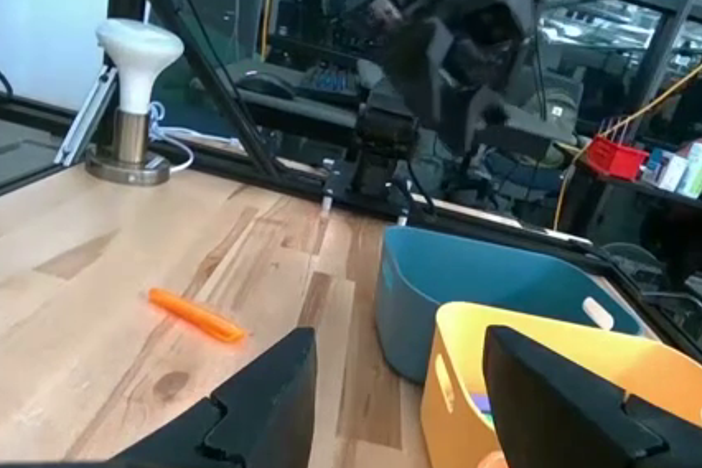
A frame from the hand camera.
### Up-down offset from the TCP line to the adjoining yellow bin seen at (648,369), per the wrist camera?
Shift 159 mm down to line up.

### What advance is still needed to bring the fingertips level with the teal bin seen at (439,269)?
374 mm.

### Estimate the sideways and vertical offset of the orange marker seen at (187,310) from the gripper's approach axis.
Move the gripper 135 mm left and 127 mm down.

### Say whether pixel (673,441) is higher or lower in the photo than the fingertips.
Pixel (673,441) is lower in the photo.

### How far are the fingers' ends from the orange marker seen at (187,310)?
I'd put it at 330 mm.

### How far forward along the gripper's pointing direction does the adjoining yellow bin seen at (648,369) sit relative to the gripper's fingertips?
241 mm along the approach axis.

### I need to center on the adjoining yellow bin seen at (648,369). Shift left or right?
Right, I think.

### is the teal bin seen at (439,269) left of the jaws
no

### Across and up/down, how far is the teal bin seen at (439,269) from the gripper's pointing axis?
To center the teal bin seen at (439,269) on the tool axis, the gripper moves 74 mm right and 133 mm down.

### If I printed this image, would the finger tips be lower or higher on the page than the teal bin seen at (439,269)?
The finger tips are lower in the image.

